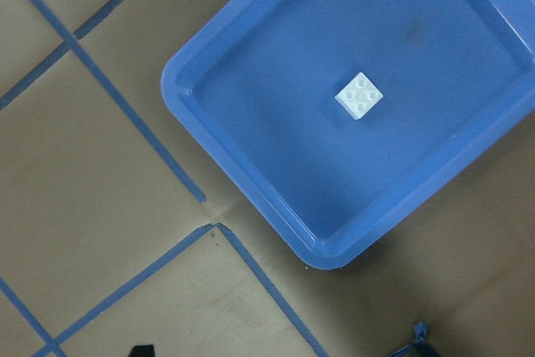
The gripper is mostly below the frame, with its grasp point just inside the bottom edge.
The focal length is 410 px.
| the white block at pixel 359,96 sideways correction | 9.3 centimetres right. |
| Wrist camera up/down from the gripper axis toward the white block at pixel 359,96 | Up. |
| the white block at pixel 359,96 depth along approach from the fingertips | 26.0 centimetres. |
